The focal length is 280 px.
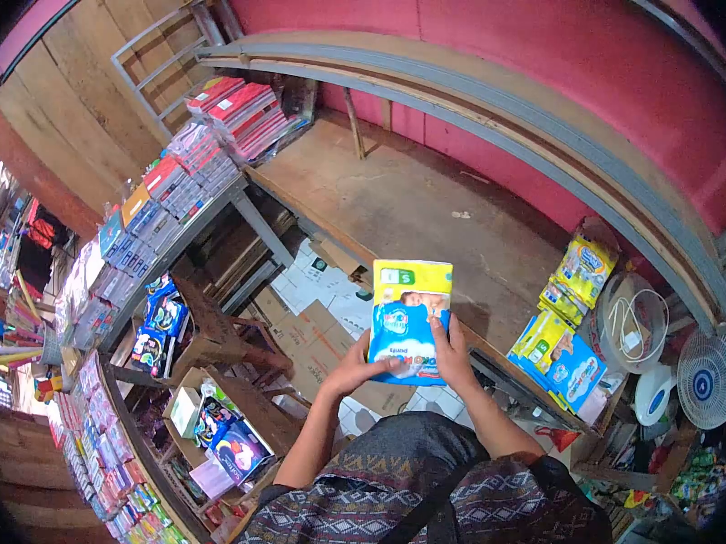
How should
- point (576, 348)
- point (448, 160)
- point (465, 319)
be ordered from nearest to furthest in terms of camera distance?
point (576, 348) → point (465, 319) → point (448, 160)

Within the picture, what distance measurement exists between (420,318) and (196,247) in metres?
1.556

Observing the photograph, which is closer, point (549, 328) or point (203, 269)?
point (549, 328)

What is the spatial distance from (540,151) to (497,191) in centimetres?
52.9

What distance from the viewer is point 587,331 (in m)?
0.522

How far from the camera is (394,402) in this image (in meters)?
1.320

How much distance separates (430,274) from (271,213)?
109.4 centimetres

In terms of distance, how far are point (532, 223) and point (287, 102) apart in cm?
119.7

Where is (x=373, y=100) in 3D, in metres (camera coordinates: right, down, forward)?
(0.045, -0.692, 0.968)

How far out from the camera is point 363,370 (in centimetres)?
41.4

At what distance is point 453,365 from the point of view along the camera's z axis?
0.407m

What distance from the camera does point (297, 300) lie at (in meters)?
1.620

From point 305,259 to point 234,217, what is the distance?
1.722 feet

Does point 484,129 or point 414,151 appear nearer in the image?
point 484,129

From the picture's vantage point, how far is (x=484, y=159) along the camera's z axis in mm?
858

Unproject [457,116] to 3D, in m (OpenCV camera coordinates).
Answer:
(0.177, -0.290, 0.440)

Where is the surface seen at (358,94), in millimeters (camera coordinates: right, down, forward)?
(-19, -744, 996)

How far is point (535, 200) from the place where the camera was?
2.656 ft

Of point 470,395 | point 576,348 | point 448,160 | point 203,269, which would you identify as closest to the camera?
point 470,395

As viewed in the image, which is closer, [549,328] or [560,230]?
[549,328]

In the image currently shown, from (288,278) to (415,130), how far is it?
1.146 meters

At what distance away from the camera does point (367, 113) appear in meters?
1.011

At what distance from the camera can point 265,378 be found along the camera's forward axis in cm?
135.4
